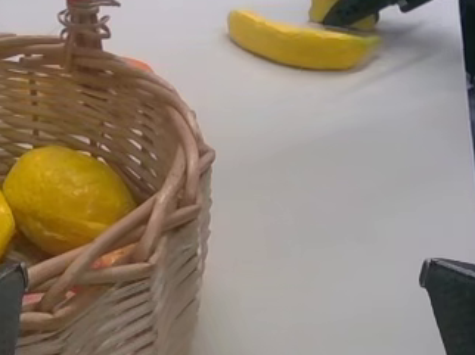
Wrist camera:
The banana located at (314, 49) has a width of 4 centimeters.
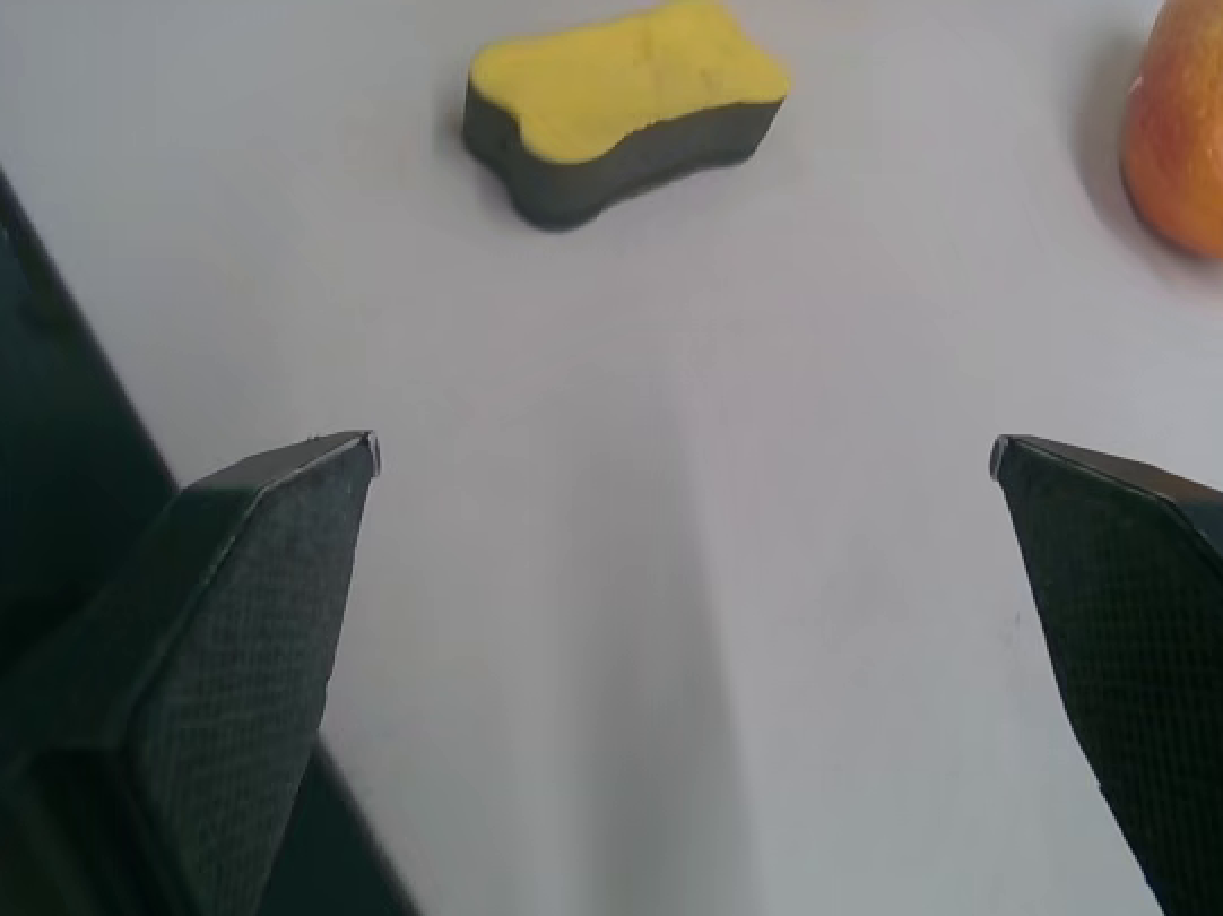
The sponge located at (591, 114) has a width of 4 centimeters.
